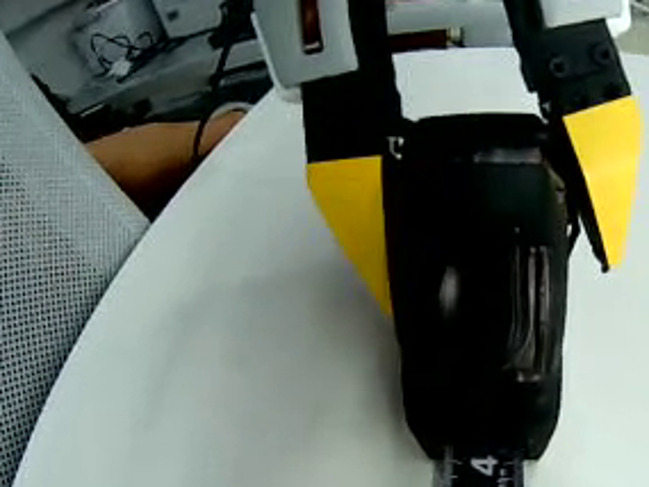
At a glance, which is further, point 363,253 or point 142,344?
point 142,344

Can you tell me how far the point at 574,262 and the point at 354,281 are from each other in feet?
0.317

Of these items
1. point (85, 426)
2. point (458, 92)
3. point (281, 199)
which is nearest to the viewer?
point (85, 426)

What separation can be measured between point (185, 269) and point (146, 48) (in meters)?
1.387

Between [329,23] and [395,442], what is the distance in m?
0.128

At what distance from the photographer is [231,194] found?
31.1cm

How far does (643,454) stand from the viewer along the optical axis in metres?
0.115

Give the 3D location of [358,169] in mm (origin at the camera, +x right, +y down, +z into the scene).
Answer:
(8, -20, 129)

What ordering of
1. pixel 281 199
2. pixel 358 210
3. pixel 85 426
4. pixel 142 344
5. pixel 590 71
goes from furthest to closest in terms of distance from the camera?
pixel 281 199 → pixel 142 344 → pixel 85 426 → pixel 358 210 → pixel 590 71

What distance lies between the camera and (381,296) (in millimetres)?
138

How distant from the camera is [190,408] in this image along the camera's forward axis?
0.599 ft

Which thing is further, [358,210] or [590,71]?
[358,210]

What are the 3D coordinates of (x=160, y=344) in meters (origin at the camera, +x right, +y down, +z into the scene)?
(-0.079, 0.043, 0.218)

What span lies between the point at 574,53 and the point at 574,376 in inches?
4.23

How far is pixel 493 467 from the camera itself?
0.116 m

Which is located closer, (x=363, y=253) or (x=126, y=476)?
(x=363, y=253)

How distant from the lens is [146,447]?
0.174 metres

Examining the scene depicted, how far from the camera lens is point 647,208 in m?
0.204

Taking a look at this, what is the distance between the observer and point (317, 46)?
0.127 m

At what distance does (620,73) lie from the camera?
102 millimetres

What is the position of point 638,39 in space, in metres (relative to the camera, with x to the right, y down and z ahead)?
(2.210, -1.732, 2.943)

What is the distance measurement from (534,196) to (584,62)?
0.039m

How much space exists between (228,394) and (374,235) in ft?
0.306
